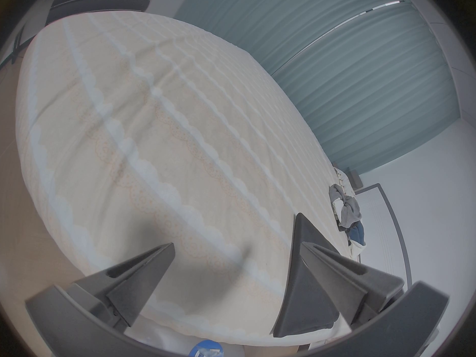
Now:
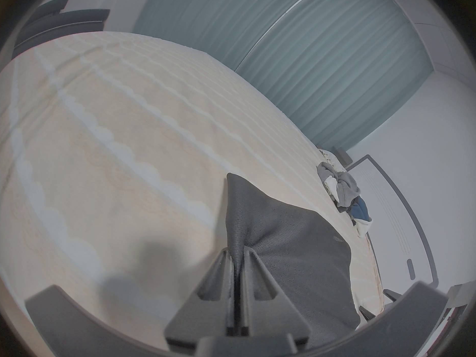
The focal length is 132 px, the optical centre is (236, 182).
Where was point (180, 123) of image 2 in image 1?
[251, 146]
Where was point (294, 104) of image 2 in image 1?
[320, 119]
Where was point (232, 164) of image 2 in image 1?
[279, 184]
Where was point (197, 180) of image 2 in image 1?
[264, 194]
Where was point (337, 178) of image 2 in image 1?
[344, 201]
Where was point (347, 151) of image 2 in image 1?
[360, 175]
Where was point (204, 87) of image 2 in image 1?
[257, 104]
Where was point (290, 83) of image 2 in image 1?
[321, 99]
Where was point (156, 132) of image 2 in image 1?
[240, 154]
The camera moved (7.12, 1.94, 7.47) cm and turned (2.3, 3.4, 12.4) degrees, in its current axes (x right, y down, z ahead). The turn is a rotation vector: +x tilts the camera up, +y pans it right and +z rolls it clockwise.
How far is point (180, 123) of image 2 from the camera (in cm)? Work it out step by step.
Match in image 1: (251, 146)
Lens distortion: too large to triangulate
Depth ≈ 15.3 cm
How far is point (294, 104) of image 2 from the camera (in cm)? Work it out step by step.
Match in image 1: (320, 119)
Lens distortion: too large to triangulate
Depth ≈ 124.7 cm
